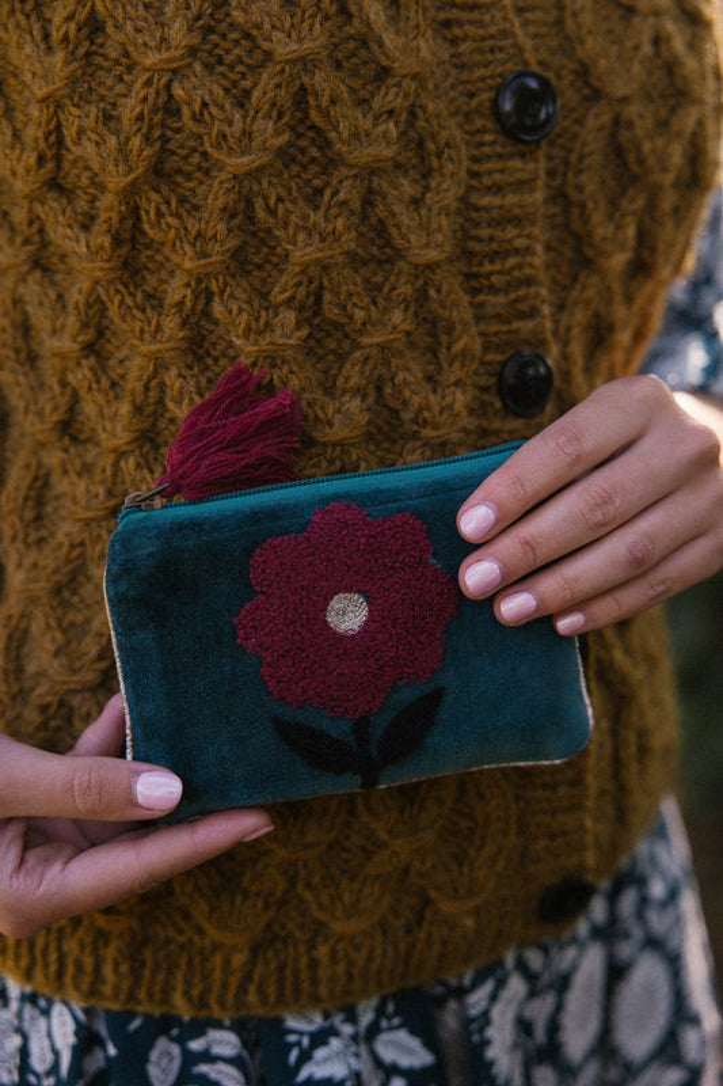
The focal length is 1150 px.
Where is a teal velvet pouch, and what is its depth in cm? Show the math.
Position in the image: (326, 640)
Opposite edges: (110, 619), (582, 672)
Apparent size = √((582 − 110)² + (672 − 619)²) = 475 px
Real size ≈ 16.9 cm
Depth = focal length × real size ÷ apparent size = 1150 × 16.9 ÷ 475 = 40.9 cm
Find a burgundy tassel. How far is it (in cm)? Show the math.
Position in the image: (235, 440)
Opposite edges: (167, 488), (295, 397)
Apparent size = √((295 − 167)² + (488 − 397)²) = 157 px
Real size ≈ 5.6 cm
Depth = focal length × real size ÷ apparent size = 1150 × 5.6 ÷ 157 = 41.0 cm
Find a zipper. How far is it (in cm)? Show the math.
Position in the image: (156, 501)
Opposite edges: (121, 509), (520, 444)
Apparent size = √((520 − 121)² + (509 − 444)²) = 404 px
Real size ≈ 14.5 cm
Depth = focal length × real size ÷ apparent size = 1150 × 14.5 ÷ 404 = 41.3 cm
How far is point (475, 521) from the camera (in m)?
0.406
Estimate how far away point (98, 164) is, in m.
0.407
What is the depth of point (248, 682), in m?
0.407
